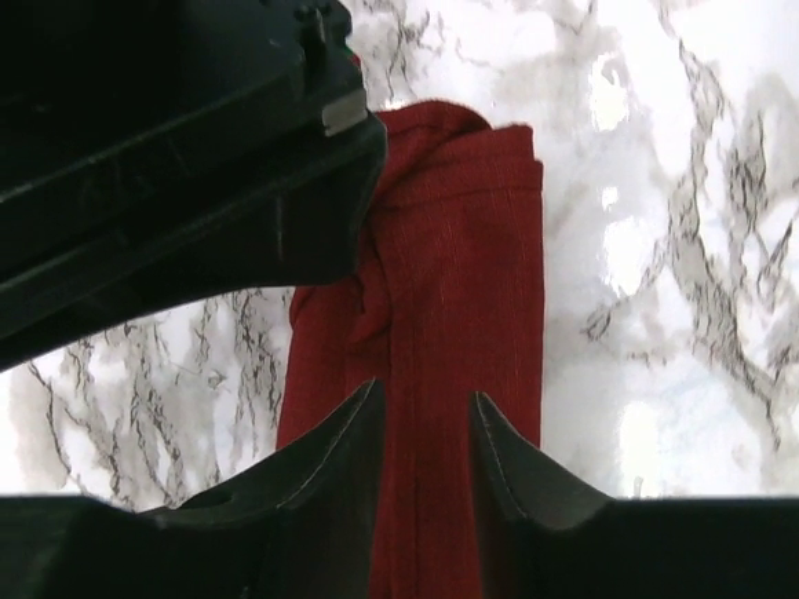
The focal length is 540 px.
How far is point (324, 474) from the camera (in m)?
0.087
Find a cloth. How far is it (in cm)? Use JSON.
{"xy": [438, 316], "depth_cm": 18.9}
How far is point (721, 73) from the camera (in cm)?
20.6
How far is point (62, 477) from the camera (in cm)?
21.7
